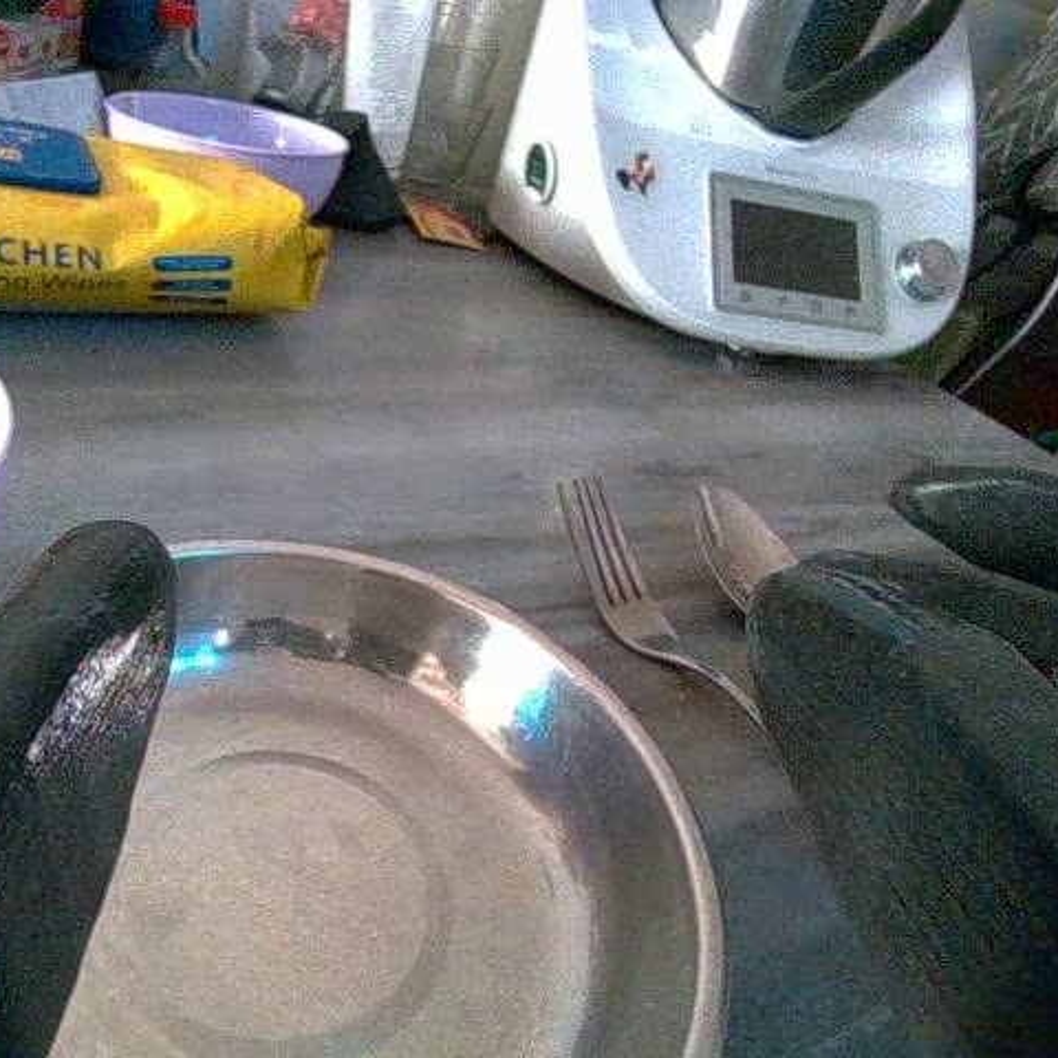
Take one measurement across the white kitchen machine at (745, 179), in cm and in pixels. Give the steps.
Real size ≈ 31.5 cm
Endpoints: (497, 179), (973, 179)
Size in the image = 973 - 497 = 476 px
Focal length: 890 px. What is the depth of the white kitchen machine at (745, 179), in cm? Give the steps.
Distance = focal length * real size / size in the image = 890 * 31.5 / 476 = 58.9 cm
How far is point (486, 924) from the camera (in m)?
0.192
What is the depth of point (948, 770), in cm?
6.8
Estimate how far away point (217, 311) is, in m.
0.420
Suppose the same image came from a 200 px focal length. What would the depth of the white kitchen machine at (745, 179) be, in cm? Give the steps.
Distance = focal length * real size / size in the image = 200 * 31.5 / 476 = 13.2 cm
